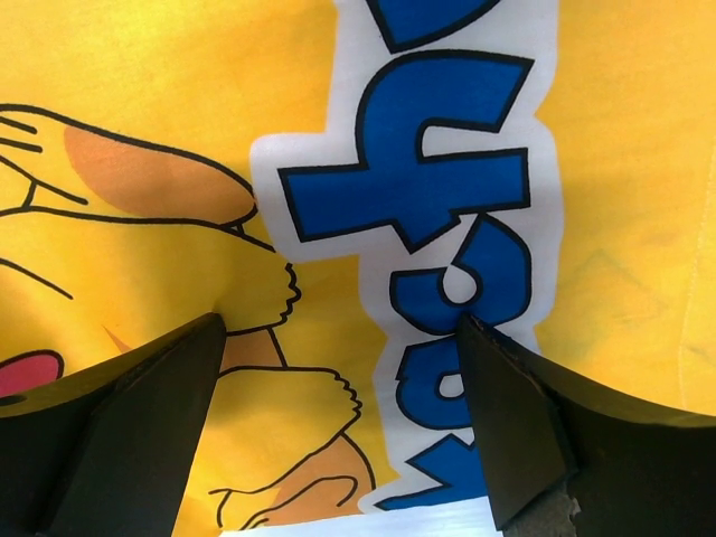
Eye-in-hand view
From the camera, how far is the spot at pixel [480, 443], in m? 0.124 metres or so.
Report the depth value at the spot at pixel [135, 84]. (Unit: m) 0.099 metres, roughly.
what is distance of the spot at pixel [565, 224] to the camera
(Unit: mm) The depth is 125 millimetres.
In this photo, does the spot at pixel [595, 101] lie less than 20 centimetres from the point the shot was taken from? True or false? True
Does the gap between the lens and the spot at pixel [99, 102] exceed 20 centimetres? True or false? False
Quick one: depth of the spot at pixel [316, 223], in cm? Around 11.8 centimetres.
